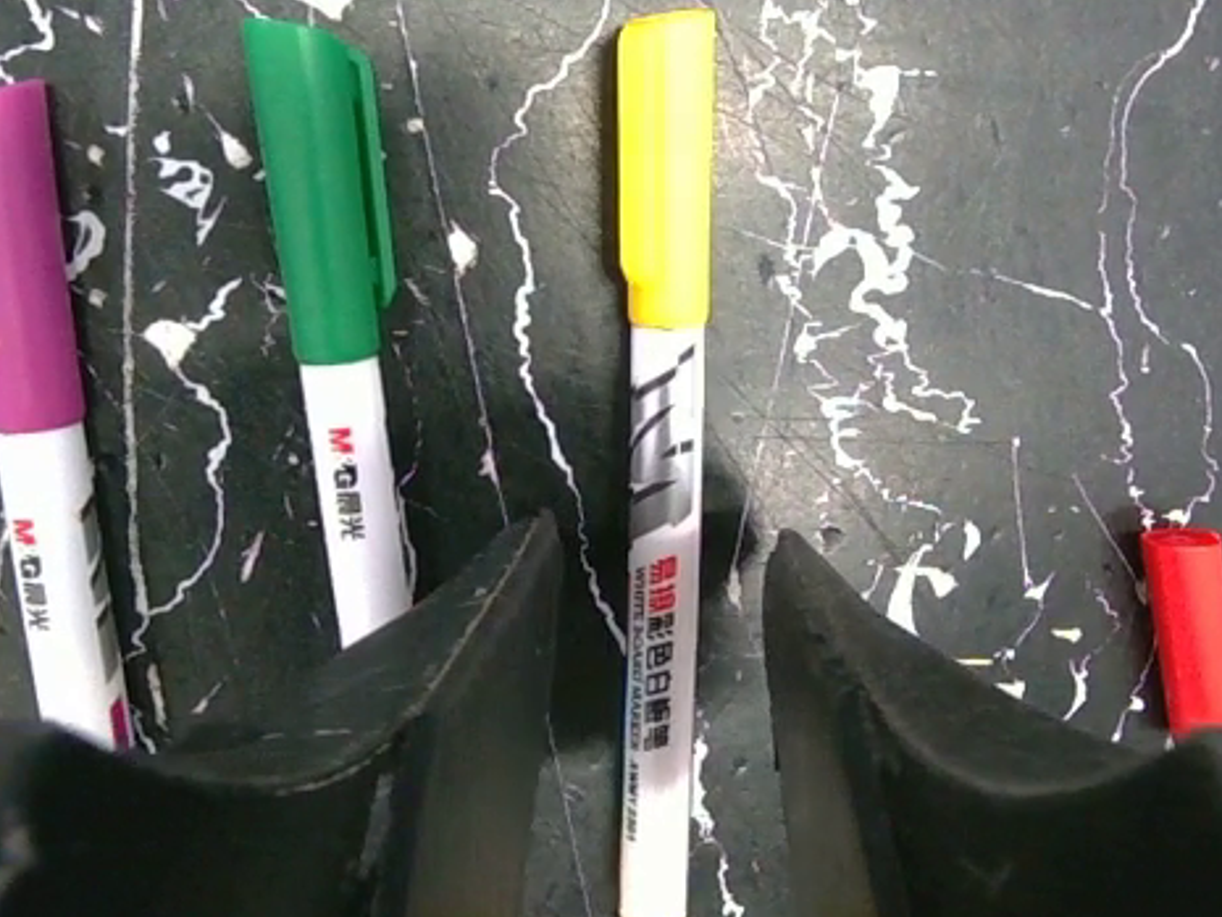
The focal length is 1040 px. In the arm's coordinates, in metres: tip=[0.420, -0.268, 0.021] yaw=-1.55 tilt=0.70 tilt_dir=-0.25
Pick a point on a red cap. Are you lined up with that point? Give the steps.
Red cap: pixel (1186, 558)
Spot straight below the gripper: (655, 544)
Error right in the image ~ 0.084 m
Error up in the image ~ -0.007 m
Image right, in the arm's axes = (cos(yaw), sin(yaw)) = (cos(-1.55), sin(-1.55)) = (0.021, -1.000)
Image up, in the arm's axes = (-sin(yaw), cos(yaw)) = (1.000, 0.021)
Move = error right * image right + error up * image up = 0.084 * (0.021, -1.000) + (-0.007) * (1.000, 0.021) = (-0.005, -0.084) m
Goal = tip + move = (0.420, -0.268) + (-0.005, -0.084) = (0.415, -0.352) m
Length of the move = sqrt((-0.005)**2 + (-0.084)**2) = 0.084 m
Lined up (within 0.02 m)? 0.084 >= 0.02, so no
